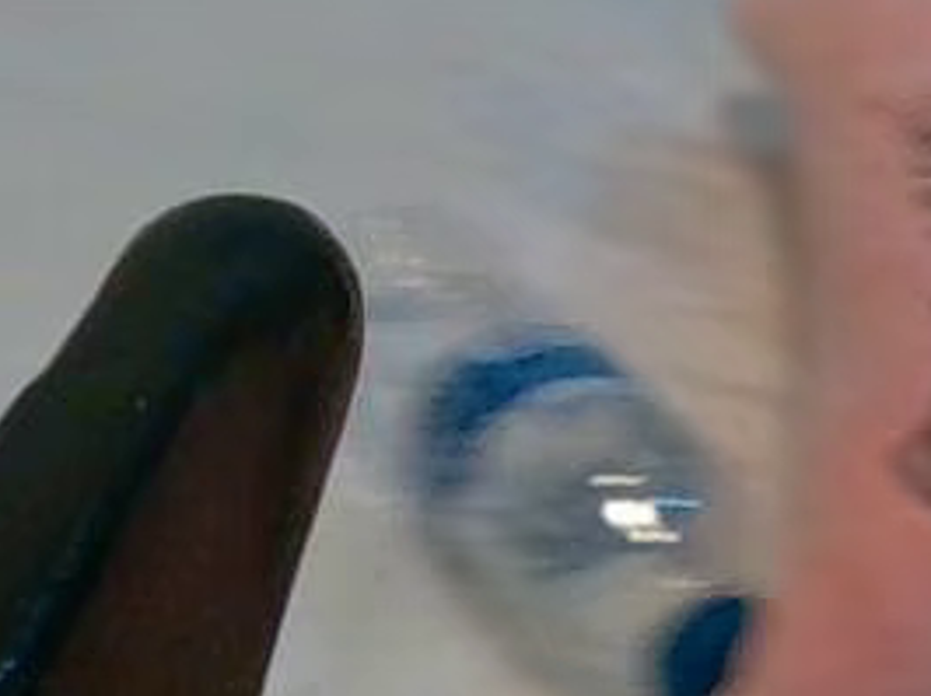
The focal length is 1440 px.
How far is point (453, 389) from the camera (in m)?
0.349
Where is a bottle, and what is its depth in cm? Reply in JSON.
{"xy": [558, 484], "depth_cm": 32.6}
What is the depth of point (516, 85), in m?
0.613
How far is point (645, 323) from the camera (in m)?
0.462
